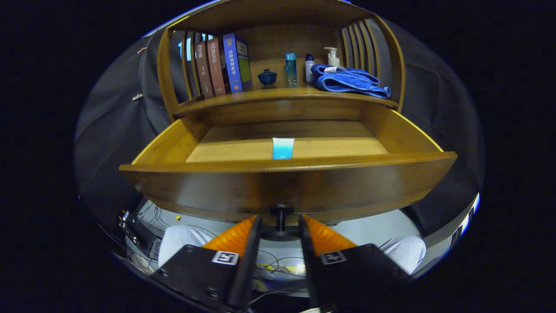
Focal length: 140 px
* **closest to lens, the wooden drawer at (286, 187) or the countertop stand upright books at (221, 65):** the wooden drawer
* **closest to lens, the folded blue towel at (349, 80) or the small blue lidded cup at (267, 77):** the folded blue towel
* **closest to lens, the spot at pixel (371, 200) or the blue bottle at (290, 67):** the spot at pixel (371, 200)
* **closest to lens, the spot at pixel (397, 170) or the spot at pixel (327, 110):** the spot at pixel (397, 170)
* **the spot at pixel (354, 134) z distance from camera:** 33 cm
* **measured distance the small blue lidded cup at (267, 77) to the blue bottle at (290, 67):** 9 cm
* **true distance the folded blue towel at (349, 80) to the wooden drawer at (286, 187):** 30 cm
* **depth of the spot at pixel (291, 88):** 32 cm
